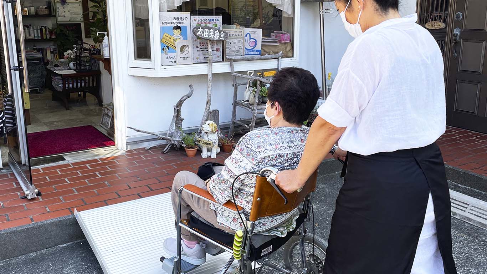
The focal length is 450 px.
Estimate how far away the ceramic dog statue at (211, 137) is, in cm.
478.9
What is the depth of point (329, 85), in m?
6.301
